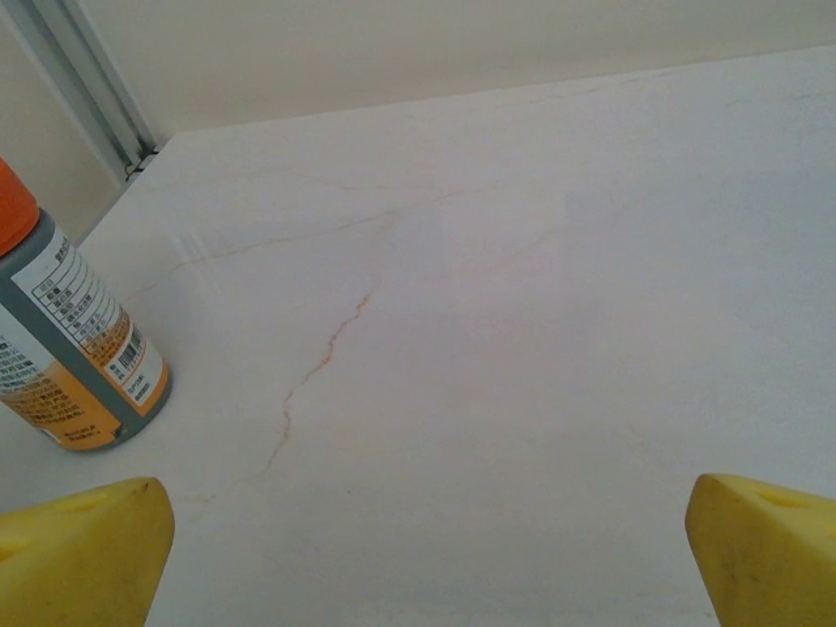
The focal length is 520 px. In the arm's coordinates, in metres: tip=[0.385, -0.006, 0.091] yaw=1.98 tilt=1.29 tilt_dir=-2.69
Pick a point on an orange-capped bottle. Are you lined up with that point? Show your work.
Orange-capped bottle: pixel (65, 346)
Going straight down, the gripper lands: below the picture
Gap right in the picture ≈ -0.134 m
Gap up in the picture ≈ 0.078 m
Picture right, in the arm's axes = (cos(yaw), sin(yaw)) = (cos(1.98), sin(1.98)) = (-0.398, 0.917)
Picture up, in the arm's axes = (-sin(yaw), cos(yaw)) = (-0.917, -0.398)
Move = gap right × picture right + gap up × picture up = -0.134 × (-0.398, 0.917) + 0.078 × (-0.917, -0.398) = (-0.018, -0.154) m
Goal = tip + move = (0.385, -0.006) + (-0.018, -0.154) = (0.367, -0.160) m
Length of the move = √((-0.018)² + (-0.154)²) = 0.155 m
Lined up (within 0.02 m)? 0.155 ≥ 0.02, so no
